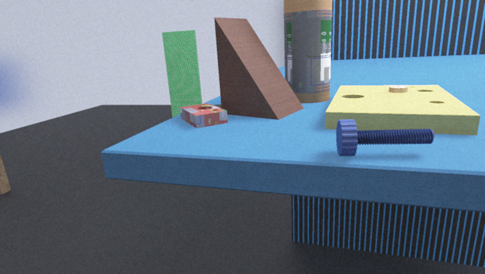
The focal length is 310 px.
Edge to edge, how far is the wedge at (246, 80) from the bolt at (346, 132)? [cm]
11.9
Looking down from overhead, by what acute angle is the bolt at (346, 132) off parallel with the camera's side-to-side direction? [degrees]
7
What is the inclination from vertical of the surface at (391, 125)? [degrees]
0
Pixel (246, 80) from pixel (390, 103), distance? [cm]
16.6
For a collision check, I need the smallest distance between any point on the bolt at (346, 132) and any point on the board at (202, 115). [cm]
14.7
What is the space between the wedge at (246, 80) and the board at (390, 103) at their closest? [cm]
4.0
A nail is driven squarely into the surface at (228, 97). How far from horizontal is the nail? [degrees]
0
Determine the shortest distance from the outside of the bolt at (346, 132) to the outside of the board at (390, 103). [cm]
5.3
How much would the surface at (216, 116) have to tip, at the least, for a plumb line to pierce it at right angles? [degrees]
90
